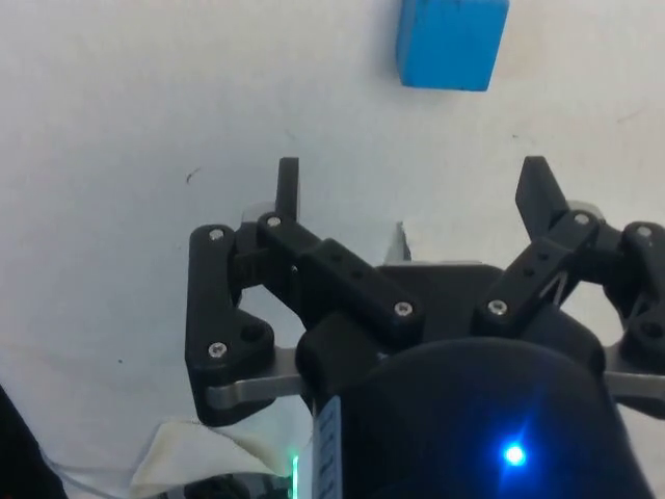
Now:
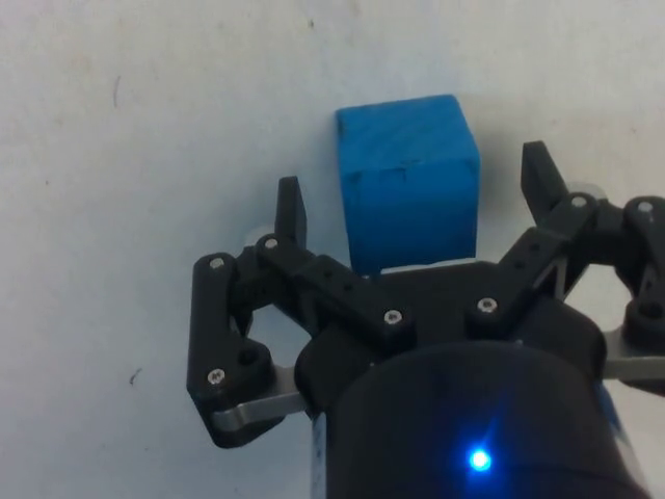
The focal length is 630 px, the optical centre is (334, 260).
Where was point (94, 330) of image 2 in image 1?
[175, 123]
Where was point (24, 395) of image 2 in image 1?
[97, 175]
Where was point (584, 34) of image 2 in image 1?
out of view
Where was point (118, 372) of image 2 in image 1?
[181, 168]
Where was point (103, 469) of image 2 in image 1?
[136, 262]
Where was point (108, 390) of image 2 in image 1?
[167, 183]
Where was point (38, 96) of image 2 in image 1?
out of view
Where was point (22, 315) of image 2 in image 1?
[123, 97]
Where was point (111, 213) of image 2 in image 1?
[223, 20]
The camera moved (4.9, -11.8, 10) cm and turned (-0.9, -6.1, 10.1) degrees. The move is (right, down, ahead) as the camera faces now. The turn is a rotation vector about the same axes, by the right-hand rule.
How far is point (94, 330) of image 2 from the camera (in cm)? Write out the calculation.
Same point in image 1: (175, 123)
Lens distortion: small
Corrected for the turn = (175, 123) rotated by (0.9, 6.1, -10.1) degrees = (222, 140)
Disparity in y = 140 - 330 = -190 px
Pixels from centre = 140 - 260 = -120 px
Depth = (focal length × move down - pixels from centre × move ahead) / disparity = (630 × (-11.8) - (-120) × 10) / (-190) = (-7434 - (-1200)) / (-190) = -6234 / (-190) = 32.8 cm
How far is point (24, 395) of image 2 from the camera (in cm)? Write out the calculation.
Same point in image 1: (97, 175)
Lens distortion: small
Corrected for the turn = (97, 175) rotated by (0.9, 6.1, -10.1) degrees = (159, 204)
Disparity in y = 204 - 395 = -191 px
Pixels from centre = 204 - 260 = -56 px
Depth = (focal length × move down - pixels from centre × move ahead) / disparity = (630 × (-11.8) - (-56) × 10) / (-191) = (-7434 - (-560)) / (-191) = -6874 / (-191) = 36.0 cm
